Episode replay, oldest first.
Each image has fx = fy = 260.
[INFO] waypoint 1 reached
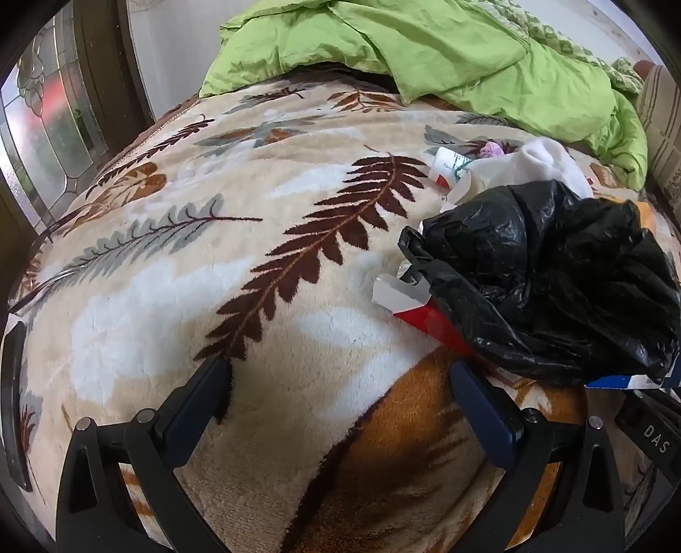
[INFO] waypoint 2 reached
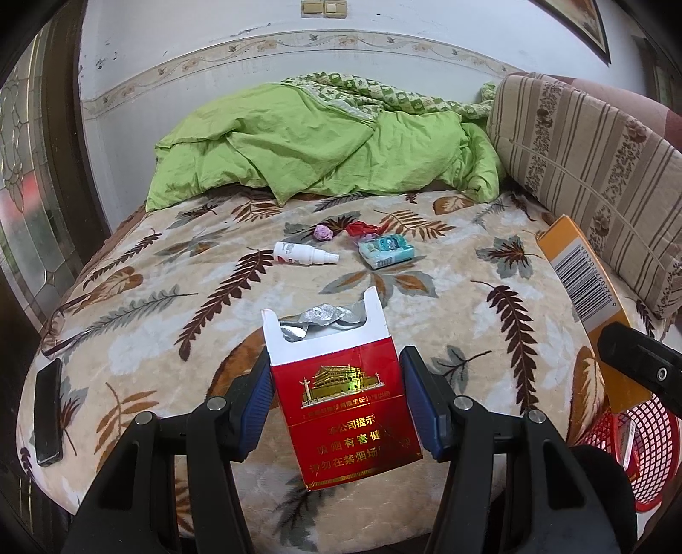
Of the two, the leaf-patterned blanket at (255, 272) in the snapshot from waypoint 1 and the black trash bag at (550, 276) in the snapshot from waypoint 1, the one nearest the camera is the black trash bag.
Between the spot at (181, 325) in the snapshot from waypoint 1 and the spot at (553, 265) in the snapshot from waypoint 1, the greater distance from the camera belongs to the spot at (181, 325) in the snapshot from waypoint 1.
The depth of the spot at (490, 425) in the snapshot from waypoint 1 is 6.7 cm.
